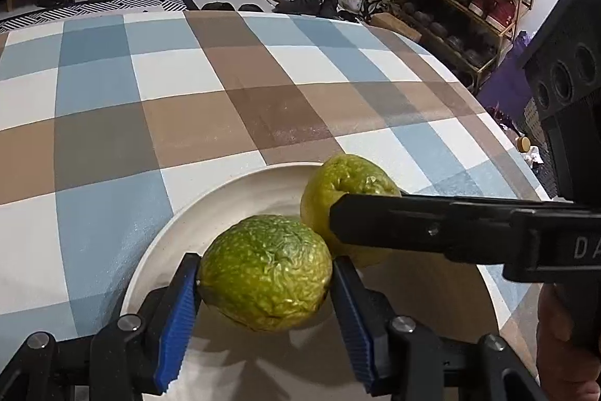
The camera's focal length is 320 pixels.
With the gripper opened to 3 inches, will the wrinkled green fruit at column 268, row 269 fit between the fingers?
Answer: yes
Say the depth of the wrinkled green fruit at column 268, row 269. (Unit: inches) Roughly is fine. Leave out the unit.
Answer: 4
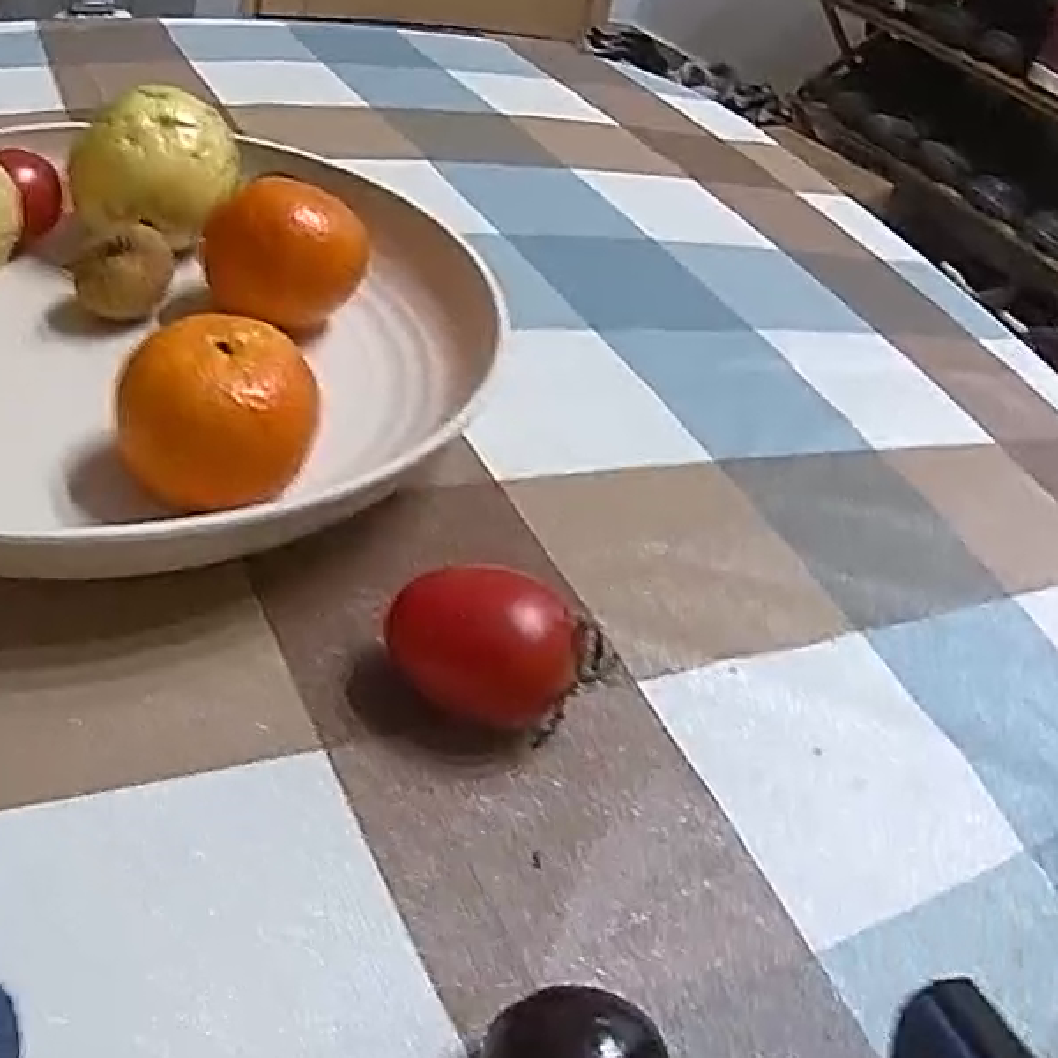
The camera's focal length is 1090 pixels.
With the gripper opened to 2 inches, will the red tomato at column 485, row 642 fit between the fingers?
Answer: yes
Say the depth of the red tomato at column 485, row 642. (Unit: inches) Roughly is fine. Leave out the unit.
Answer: 7
